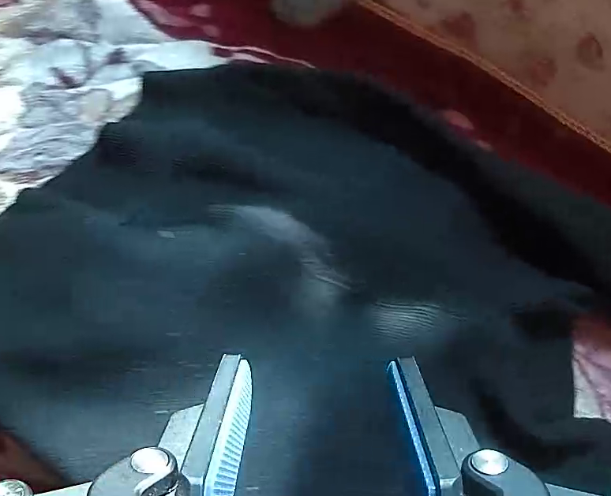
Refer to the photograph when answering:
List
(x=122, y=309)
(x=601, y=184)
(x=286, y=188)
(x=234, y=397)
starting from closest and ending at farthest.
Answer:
1. (x=234, y=397)
2. (x=122, y=309)
3. (x=286, y=188)
4. (x=601, y=184)

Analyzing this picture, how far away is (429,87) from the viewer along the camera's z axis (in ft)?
1.245

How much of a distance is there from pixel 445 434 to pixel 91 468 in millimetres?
106

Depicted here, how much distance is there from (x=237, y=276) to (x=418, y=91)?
27.1cm

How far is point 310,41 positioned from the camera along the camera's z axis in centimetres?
38.4

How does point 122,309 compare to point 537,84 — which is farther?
point 537,84

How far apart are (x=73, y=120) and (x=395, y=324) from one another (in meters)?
0.237

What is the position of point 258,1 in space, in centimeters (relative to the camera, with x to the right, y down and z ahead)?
(-4.2, -21.8, 38.8)

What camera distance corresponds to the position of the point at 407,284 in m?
0.208

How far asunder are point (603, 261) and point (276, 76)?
0.734ft

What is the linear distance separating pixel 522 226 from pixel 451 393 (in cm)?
11.0

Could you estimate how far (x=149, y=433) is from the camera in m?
0.141

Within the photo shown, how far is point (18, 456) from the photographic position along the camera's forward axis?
15.2cm

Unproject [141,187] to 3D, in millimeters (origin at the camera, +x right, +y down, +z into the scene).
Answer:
(-80, -30, 227)

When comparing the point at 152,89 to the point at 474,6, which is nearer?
the point at 152,89

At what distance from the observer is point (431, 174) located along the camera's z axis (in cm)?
26.1

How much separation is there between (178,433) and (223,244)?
99 millimetres

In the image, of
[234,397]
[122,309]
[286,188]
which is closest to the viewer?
[234,397]

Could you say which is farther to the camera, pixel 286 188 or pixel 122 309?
pixel 286 188

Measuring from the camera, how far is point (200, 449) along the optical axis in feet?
0.274

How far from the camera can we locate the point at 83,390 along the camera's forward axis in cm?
14.4

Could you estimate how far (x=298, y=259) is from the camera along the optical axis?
19.5 cm

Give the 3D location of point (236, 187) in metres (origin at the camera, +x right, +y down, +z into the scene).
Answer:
(-0.033, -0.029, 0.227)
